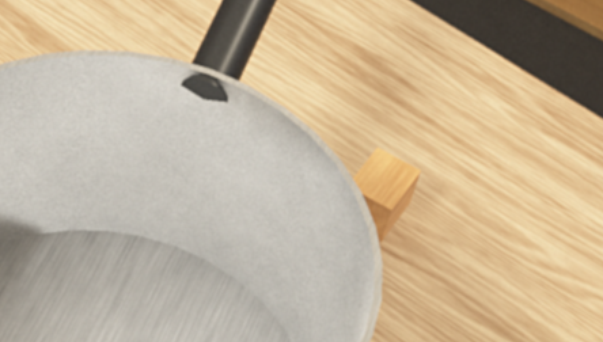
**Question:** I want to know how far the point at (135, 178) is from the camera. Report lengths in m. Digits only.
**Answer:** 0.746

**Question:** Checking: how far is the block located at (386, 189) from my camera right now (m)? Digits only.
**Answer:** 0.791

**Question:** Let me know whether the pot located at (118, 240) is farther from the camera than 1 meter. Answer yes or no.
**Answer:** no

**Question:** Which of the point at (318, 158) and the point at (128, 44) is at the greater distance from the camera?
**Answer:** point at (128, 44)

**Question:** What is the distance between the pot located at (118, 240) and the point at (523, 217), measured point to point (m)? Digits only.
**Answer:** 0.199

